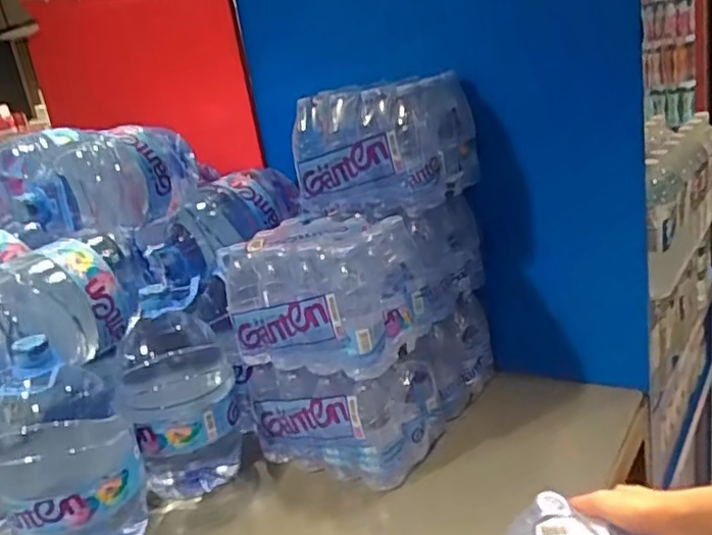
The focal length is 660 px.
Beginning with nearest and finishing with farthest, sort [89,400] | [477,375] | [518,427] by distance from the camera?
[89,400] < [518,427] < [477,375]

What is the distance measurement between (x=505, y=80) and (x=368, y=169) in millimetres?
534

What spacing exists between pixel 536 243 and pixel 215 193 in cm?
63.9

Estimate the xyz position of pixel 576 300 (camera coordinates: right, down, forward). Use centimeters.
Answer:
(46.2, 6.9, 137.8)

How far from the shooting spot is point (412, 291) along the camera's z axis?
1011mm

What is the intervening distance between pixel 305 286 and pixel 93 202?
1.570 ft

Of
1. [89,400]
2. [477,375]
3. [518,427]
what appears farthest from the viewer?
[477,375]

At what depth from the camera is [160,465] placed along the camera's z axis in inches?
41.62

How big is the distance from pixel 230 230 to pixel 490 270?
1.629ft

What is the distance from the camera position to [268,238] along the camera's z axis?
102.0 cm

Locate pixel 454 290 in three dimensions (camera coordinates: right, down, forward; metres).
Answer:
(0.165, 0.039, 1.106)

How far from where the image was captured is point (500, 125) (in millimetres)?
1222

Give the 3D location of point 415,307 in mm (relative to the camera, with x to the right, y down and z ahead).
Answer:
(91, 62, 1006)

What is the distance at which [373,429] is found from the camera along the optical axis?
979 millimetres

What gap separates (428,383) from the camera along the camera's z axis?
106.6 centimetres

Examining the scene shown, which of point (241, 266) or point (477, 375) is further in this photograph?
point (477, 375)

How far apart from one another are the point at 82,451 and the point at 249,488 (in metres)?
0.29

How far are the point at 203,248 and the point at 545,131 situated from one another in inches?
29.03

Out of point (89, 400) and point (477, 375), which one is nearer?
point (89, 400)

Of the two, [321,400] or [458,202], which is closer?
[321,400]

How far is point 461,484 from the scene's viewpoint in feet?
3.37

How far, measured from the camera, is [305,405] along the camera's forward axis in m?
1.02

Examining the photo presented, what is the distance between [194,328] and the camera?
111.6 cm
